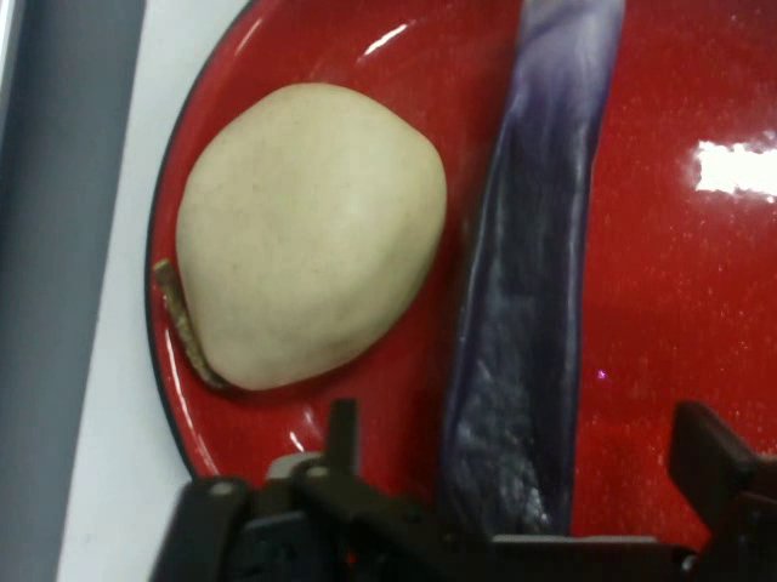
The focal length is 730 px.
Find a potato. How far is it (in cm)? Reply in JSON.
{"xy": [311, 232], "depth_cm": 19.8}
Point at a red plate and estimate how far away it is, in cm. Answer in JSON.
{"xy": [680, 303], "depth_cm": 22.9}
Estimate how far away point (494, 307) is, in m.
0.21
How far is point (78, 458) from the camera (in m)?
0.27
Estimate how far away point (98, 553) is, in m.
0.26
